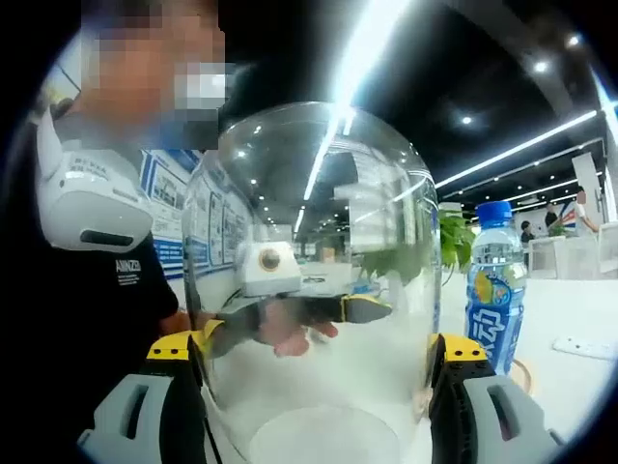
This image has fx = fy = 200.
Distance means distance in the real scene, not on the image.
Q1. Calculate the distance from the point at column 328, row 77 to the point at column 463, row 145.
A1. 2.57 metres

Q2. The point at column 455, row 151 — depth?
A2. 2.87 metres

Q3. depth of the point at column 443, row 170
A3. 3.59 metres

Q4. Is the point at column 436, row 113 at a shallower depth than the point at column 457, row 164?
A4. Yep

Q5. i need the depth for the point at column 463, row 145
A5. 2.64 metres

